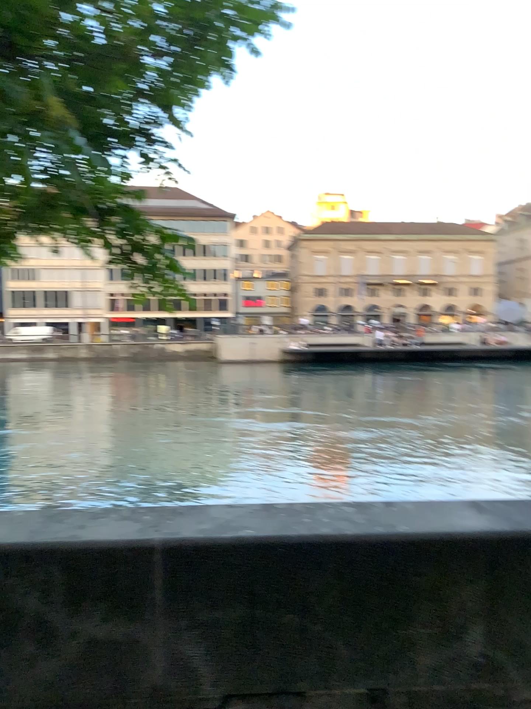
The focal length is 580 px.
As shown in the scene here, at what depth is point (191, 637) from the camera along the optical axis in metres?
2.21

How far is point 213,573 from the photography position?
221 cm

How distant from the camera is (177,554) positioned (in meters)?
2.20

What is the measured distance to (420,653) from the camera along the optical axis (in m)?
2.26

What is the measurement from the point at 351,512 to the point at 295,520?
22 centimetres

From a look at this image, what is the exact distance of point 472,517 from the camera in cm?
228

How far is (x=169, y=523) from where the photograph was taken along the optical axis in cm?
231

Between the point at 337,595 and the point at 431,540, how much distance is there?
420 mm

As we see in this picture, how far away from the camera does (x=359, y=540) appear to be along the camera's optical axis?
88.3 inches

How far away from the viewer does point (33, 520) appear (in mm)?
2289

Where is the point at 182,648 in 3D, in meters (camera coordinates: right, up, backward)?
(-0.31, -1.14, -2.21)

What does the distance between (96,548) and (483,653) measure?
1.55 meters

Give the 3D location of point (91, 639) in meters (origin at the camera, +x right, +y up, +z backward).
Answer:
(-0.65, -1.10, -2.19)

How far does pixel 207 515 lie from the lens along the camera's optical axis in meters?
2.34

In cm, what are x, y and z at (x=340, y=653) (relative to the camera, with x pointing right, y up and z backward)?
(29, -117, -224)
